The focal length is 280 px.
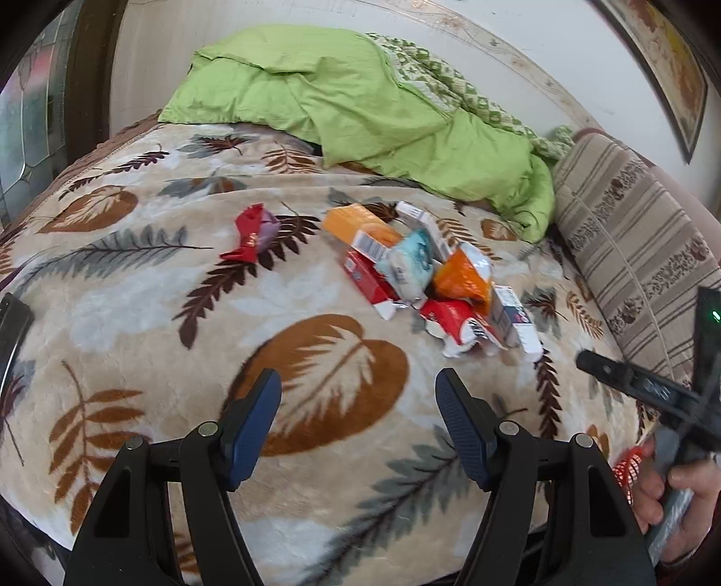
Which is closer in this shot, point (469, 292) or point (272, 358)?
point (272, 358)

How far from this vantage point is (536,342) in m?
0.275

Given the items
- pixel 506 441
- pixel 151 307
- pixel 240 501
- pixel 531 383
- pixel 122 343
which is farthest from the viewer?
pixel 531 383

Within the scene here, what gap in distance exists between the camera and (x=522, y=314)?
30.3cm

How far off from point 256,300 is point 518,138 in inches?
33.20

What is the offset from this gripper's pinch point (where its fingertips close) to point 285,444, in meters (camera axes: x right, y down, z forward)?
(-0.048, 0.059, 0.029)

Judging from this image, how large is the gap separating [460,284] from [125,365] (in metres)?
0.321

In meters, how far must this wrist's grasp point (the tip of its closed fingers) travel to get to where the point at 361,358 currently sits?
0.102

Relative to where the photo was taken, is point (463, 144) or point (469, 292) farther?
point (463, 144)

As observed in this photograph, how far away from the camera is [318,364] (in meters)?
0.211

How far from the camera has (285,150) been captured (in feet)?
1.606

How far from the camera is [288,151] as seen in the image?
1.616ft

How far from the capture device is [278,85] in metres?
0.431

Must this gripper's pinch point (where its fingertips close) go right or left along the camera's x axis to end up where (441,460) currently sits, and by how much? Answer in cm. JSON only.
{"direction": "right", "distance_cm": 6.4}

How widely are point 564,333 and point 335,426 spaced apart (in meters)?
0.431

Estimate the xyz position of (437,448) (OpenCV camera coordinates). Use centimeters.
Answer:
(6.2, 11.6, 19.0)

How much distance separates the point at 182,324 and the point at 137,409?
0.259 ft

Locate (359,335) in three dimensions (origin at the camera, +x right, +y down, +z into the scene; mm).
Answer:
(0, 32, 249)

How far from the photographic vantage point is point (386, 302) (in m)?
0.276

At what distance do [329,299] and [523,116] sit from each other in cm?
111.0

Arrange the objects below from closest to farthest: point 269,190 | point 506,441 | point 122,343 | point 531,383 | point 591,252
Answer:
point 506,441
point 122,343
point 531,383
point 269,190
point 591,252

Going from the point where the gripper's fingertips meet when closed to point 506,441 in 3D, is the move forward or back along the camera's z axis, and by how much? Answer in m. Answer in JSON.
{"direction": "back", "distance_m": 0.067}

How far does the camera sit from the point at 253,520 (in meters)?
0.120

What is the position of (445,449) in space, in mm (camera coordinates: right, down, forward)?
(69, 119, 191)

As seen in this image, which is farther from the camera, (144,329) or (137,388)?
(144,329)

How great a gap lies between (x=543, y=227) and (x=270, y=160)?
0.677 m

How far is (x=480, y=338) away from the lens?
0.250m
